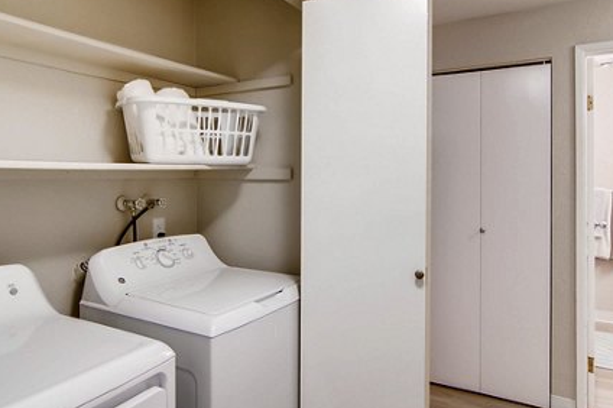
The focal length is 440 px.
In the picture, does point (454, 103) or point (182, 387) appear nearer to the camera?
point (182, 387)

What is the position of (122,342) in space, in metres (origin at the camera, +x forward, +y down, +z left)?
(1.22, 0.38, 0.51)

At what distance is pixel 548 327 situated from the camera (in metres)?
2.72

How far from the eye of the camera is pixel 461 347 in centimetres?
297

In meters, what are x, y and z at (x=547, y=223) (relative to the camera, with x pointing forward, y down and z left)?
(2.69, 0.11, -1.40)

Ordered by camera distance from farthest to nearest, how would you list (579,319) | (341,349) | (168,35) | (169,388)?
(579,319) → (168,35) → (341,349) → (169,388)

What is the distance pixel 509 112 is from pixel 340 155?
1524 mm

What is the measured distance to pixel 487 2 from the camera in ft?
8.23

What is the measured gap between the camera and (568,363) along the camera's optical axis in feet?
8.79

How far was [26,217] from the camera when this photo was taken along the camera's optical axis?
160 centimetres

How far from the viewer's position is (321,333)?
1.83 metres

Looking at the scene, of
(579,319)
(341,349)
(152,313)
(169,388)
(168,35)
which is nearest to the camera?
(169,388)

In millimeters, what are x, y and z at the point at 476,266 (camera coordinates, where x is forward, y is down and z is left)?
(2904, 391, -1069)

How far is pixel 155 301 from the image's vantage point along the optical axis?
60.7 inches

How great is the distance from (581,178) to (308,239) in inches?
67.6

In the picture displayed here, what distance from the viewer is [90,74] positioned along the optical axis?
175 cm

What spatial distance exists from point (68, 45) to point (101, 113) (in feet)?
1.34

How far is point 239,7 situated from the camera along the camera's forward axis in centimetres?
224

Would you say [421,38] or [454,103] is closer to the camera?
[421,38]

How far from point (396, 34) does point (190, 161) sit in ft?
3.04

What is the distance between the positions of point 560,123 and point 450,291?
121 centimetres

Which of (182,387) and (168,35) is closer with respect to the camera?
(182,387)

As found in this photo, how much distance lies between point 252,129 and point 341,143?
476 millimetres
